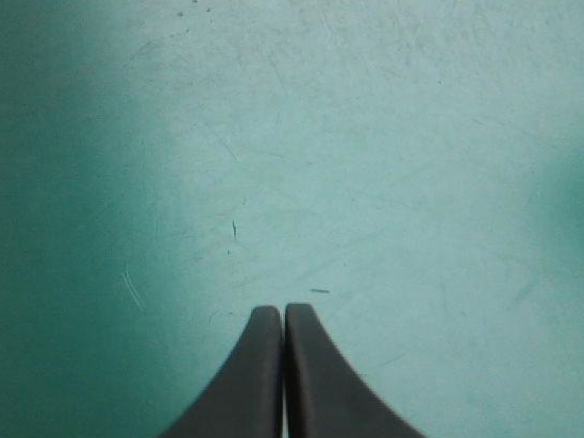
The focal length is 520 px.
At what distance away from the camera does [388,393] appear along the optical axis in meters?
0.230

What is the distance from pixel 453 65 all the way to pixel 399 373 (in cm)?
17.8

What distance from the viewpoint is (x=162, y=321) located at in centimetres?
23.1

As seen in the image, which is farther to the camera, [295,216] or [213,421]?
[295,216]

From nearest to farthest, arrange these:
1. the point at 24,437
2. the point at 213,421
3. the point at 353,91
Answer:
1. the point at 213,421
2. the point at 24,437
3. the point at 353,91

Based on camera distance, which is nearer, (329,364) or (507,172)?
(329,364)

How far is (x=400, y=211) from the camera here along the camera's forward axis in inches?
10.42

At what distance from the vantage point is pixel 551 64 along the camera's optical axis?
12.31 inches

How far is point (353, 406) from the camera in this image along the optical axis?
7.7 cm

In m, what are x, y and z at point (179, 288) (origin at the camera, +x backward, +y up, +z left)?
(-0.237, -0.031, 0.051)

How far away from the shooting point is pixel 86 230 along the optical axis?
0.242 metres

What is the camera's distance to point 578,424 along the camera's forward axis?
23.5cm

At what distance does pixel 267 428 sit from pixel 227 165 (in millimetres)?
201

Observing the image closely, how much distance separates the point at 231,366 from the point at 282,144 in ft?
0.633

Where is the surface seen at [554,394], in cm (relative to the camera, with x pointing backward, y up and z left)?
(-23.8, -7.7, -11.5)

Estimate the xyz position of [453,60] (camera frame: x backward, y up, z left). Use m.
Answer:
(-0.306, 0.092, -0.093)

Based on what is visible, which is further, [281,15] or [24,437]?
[281,15]

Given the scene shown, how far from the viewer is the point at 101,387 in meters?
0.218

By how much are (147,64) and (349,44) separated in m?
0.114

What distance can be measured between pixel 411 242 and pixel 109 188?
148 millimetres

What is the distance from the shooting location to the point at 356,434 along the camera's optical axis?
7.0 centimetres

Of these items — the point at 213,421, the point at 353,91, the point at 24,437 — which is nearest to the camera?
the point at 213,421

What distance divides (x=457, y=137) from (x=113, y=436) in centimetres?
22.0
